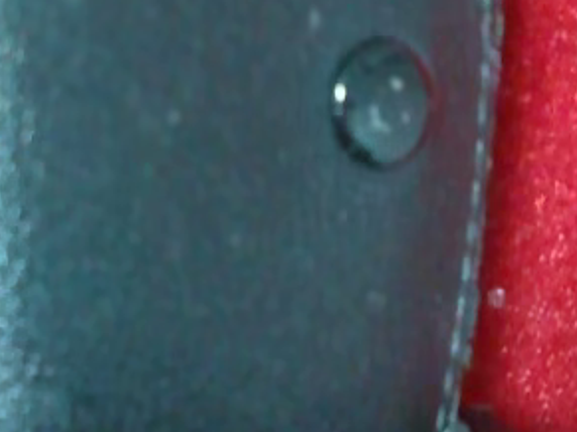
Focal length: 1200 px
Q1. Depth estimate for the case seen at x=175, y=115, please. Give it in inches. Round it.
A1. 3

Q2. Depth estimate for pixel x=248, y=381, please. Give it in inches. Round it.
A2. 4

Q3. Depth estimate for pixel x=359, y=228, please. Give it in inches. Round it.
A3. 4

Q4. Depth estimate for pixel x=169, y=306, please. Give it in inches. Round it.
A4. 3

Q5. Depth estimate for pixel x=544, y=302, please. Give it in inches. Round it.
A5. 5

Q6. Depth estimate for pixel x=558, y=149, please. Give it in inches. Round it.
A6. 5

